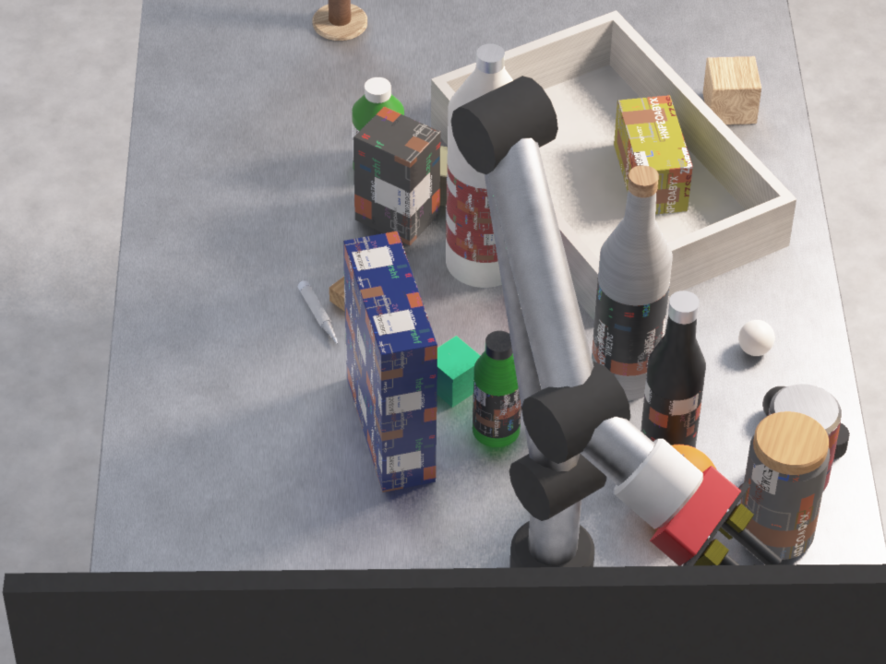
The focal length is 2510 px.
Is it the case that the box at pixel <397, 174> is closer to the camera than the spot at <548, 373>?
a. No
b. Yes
a. No
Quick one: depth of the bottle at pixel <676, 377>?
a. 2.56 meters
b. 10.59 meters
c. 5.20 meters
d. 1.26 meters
a. 2.56 meters
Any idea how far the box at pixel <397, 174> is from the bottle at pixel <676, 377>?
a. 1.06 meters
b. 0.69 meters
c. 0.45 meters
c. 0.45 meters
